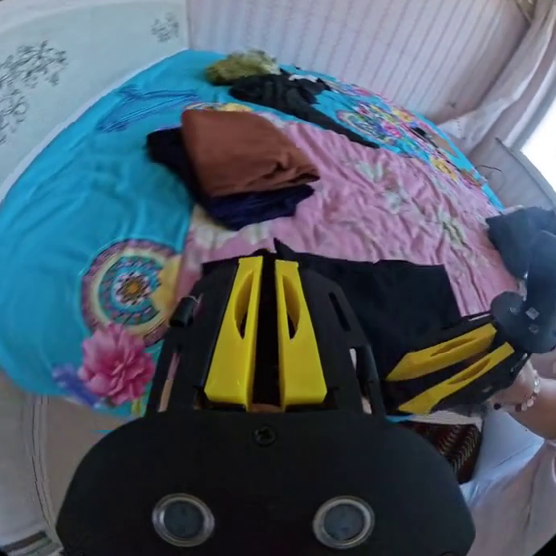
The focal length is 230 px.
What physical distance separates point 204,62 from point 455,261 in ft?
5.770

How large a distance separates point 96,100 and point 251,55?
91.1 cm

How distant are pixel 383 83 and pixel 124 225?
2405 millimetres

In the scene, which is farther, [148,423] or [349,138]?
[349,138]

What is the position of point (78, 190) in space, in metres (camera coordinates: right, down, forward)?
(-0.489, -0.202, 0.393)

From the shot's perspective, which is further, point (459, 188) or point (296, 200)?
point (459, 188)

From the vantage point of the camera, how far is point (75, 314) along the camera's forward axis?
0.981ft

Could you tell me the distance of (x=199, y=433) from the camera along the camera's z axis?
0.049m

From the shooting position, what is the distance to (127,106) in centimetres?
59.9

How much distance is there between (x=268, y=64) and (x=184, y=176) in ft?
3.593

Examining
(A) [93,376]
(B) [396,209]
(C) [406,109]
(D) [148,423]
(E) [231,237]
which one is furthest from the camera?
(C) [406,109]

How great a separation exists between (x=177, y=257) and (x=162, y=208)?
139 millimetres

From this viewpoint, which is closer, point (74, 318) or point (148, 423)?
point (148, 423)

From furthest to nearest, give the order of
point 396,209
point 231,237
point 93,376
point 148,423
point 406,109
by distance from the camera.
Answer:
point 406,109
point 396,209
point 231,237
point 93,376
point 148,423

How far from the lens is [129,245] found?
381 mm

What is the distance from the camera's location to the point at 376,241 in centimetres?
53.7

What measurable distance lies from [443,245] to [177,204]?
2.680 ft

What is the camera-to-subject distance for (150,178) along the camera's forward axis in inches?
18.37

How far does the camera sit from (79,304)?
0.307m

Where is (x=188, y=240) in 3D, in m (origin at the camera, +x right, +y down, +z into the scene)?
(-0.172, -0.071, 0.411)

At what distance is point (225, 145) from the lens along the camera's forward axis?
1.525 feet

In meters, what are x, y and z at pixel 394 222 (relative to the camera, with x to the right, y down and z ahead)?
(0.349, -0.160, 0.612)

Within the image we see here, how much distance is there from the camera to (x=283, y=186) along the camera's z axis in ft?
1.714
